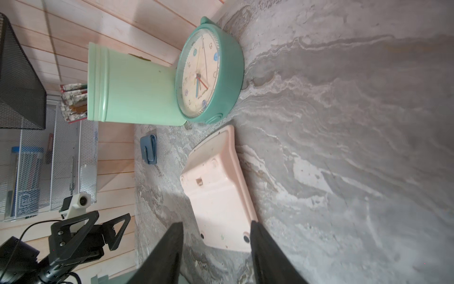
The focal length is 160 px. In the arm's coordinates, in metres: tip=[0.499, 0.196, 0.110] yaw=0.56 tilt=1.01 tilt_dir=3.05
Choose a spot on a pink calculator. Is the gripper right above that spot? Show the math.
Pink calculator: pixel (216, 191)
Spot straight below the gripper: (295, 201)
Error right in the picture: about -0.088 m
Error up in the picture: about -0.004 m
Picture right, in the arm's axes = (cos(yaw), sin(yaw)) = (cos(0.56), sin(0.56)) = (0.847, 0.531)
Picture up, in the arm's axes = (-sin(yaw), cos(yaw)) = (-0.531, 0.847)
Move = error right * picture right + error up * picture up = -0.088 * (0.847, 0.531) + (-0.004) * (-0.531, 0.847) = (-0.072, -0.050) m
New position = tip + move = (0.499, 0.196) + (-0.072, -0.050) = (0.427, 0.146) m
Distance to move = sqrt((-0.072)^2 + (-0.050)^2) = 0.088 m
Lined up (within 0.02 m)? 0.088 >= 0.02, so no
